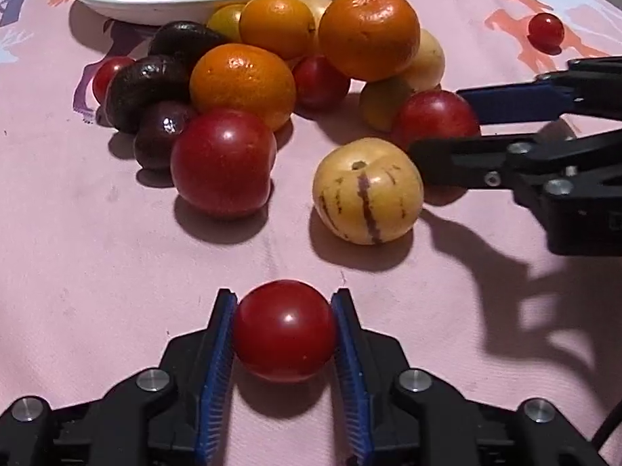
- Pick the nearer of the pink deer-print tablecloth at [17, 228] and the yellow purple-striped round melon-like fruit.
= yellow purple-striped round melon-like fruit
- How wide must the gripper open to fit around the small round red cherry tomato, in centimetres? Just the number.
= 2.6
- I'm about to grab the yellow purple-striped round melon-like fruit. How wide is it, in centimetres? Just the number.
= 3.7
